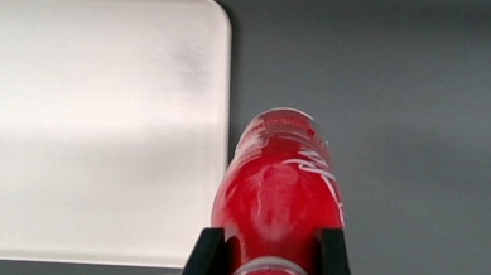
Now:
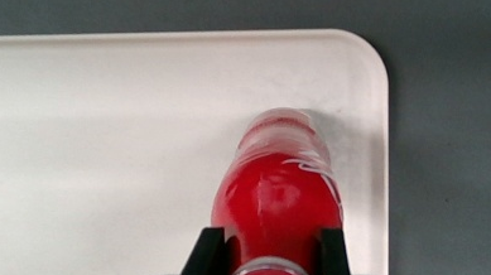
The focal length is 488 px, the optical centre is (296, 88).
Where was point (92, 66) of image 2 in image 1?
[37, 11]
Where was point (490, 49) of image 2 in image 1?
[299, 13]
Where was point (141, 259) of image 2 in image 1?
[65, 143]
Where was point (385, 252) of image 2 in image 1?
[226, 142]
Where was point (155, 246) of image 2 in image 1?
[75, 134]
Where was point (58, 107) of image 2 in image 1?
[12, 38]
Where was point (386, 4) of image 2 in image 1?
out of view
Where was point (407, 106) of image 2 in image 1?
[244, 47]
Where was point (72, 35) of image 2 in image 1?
out of view
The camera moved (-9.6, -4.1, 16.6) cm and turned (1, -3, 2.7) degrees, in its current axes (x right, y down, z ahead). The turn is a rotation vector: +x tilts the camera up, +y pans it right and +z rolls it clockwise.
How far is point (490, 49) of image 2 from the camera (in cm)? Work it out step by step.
Same point in image 1: (299, 13)
Lens distortion: small
Corrected for the turn = (299, 13) rotated by (-1, 3, -2.7) degrees = (321, 21)
Parallax in x = 321 - 490 = -169 px
Pixels from centre = 321 - 296 = 25 px
Depth = (focal length × move right - pixels from centre × move ahead) / parallax = (488 × (-9.6) - 25 × 16.6) / (-169) = (-4684.8 - 415) / (-169) = -5099.8 / (-169) = 30.2 cm
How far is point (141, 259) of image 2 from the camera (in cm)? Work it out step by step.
Same point in image 1: (65, 143)
Lens distortion: small
Corrected for the turn = (65, 143) rotated by (-1, 3, -2.7) degrees = (98, 160)
Parallax in y = 160 - 259 = -99 px
Pixels from centre = 160 - 88 = 72 px
Depth = (focal length × move down - pixels from centre × move ahead) / parallax = (488 × (-4.1) - 72 × 16.6) / (-99) = (-2000.8 - 1195.2) / (-99) = -3196 / (-99) = 32.3 cm
